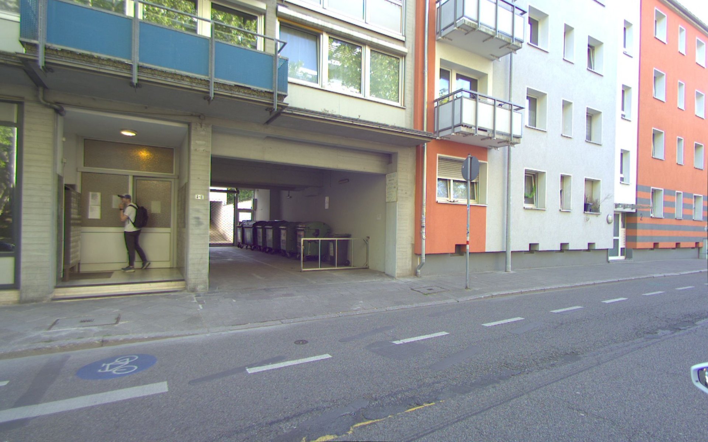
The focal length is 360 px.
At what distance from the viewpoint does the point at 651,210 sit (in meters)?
18.3

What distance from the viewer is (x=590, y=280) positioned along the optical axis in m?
10.7

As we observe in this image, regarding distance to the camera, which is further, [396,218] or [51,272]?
[396,218]

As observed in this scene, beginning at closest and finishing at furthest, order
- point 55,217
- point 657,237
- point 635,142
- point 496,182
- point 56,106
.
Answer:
point 56,106 < point 55,217 < point 496,182 < point 635,142 < point 657,237

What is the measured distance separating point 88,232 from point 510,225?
12128 mm

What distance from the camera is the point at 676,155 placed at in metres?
19.2

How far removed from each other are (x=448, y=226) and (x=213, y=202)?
28009mm

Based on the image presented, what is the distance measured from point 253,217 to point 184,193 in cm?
1146

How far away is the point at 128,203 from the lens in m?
8.46

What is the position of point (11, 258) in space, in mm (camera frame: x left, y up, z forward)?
(5829, -566, 6126)

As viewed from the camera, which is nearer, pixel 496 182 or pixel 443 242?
pixel 443 242

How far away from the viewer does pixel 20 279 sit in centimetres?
611

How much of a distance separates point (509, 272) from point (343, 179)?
20.3 feet

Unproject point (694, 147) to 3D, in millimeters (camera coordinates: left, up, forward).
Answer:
(-19238, 4148, 20696)

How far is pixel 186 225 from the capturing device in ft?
24.4

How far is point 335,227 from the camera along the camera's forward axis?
13.5 meters

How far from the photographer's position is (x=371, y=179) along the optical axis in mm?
11366

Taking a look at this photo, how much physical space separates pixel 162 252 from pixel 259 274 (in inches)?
104

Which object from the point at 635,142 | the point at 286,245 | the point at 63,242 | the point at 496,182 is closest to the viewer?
the point at 63,242

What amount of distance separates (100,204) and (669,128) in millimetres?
24667

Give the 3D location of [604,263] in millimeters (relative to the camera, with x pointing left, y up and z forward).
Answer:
(-9794, -1511, 14369)

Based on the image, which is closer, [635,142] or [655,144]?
[635,142]

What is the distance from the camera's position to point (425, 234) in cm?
1037
